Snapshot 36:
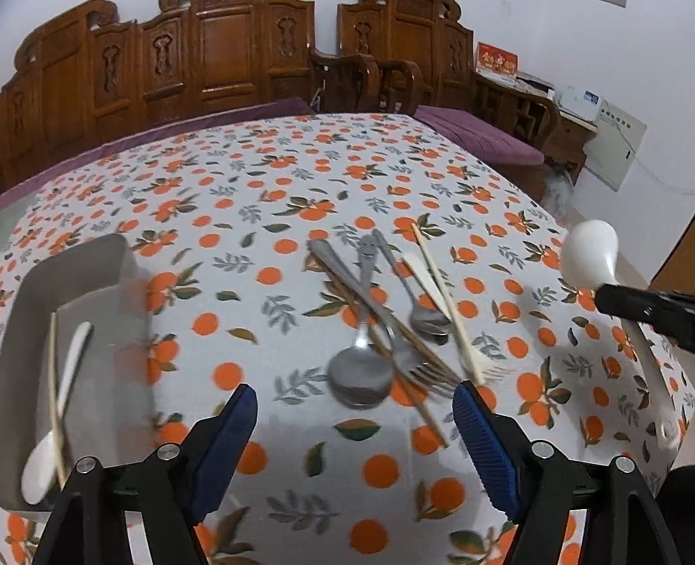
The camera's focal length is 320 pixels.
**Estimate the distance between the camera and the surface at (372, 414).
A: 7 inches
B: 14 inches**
A

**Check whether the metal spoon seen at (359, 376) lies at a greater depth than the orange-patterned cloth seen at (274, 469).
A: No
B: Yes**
B

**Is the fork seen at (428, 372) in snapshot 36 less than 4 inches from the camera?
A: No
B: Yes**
A

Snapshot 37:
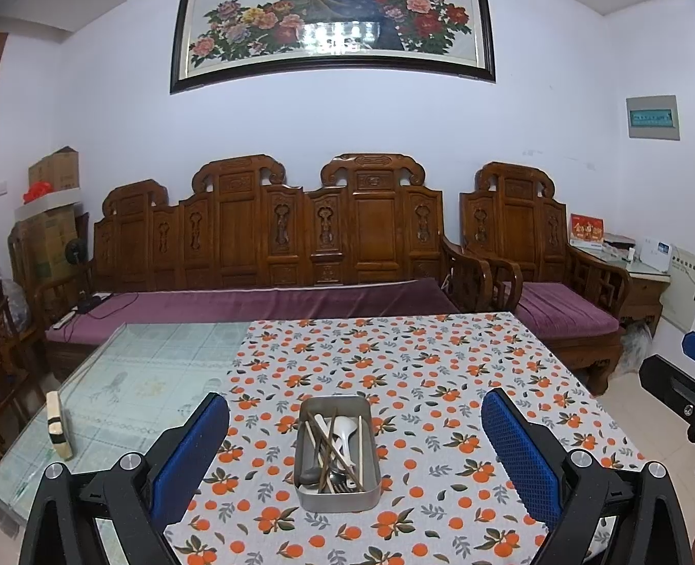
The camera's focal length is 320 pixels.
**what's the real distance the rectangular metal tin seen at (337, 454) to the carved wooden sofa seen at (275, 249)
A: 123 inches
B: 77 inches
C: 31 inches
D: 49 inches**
D

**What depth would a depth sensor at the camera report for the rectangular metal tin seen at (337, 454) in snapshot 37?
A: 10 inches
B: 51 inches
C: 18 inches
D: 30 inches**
C

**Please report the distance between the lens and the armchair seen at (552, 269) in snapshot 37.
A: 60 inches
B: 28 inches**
A

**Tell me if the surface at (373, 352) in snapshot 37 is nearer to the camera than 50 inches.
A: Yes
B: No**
A

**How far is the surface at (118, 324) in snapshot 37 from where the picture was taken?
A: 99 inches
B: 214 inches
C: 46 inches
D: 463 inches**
C

